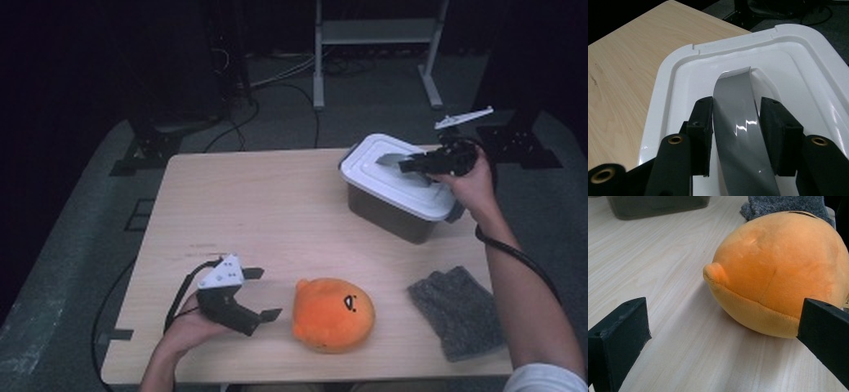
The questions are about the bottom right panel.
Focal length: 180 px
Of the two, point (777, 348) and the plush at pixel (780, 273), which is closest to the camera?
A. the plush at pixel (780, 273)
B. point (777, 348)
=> A. the plush at pixel (780, 273)
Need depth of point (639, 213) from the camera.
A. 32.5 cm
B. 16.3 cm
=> A. 32.5 cm
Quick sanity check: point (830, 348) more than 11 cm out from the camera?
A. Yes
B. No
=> B. No
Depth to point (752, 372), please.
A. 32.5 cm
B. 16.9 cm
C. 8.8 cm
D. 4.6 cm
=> B. 16.9 cm
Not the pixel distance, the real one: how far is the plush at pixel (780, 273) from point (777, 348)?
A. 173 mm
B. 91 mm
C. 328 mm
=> B. 91 mm
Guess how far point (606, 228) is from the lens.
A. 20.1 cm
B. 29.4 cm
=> B. 29.4 cm
